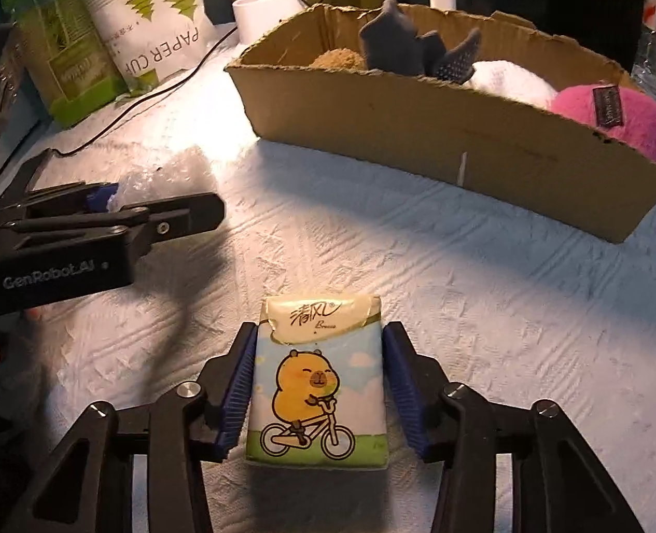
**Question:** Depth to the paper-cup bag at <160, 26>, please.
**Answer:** 0.263 m or so.

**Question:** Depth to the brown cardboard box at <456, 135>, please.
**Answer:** 0.135 m or so.

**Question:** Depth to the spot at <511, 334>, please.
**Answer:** 0.121 m or so.

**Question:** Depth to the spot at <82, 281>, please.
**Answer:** 0.082 m or so.

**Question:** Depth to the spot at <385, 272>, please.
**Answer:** 0.147 m or so.

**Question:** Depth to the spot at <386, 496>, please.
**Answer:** 0.096 m or so.

